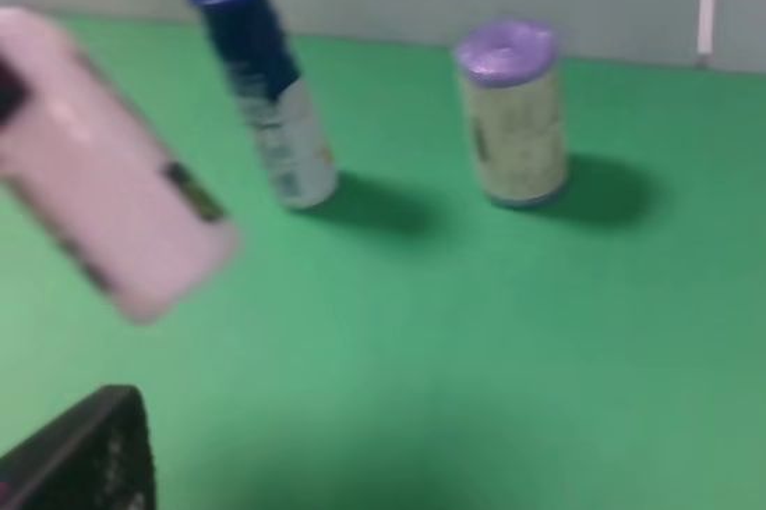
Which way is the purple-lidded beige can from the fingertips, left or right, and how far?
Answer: Right 3.8 centimetres
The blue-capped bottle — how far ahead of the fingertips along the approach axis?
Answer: 38.5 centimetres
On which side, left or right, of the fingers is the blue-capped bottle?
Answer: Left
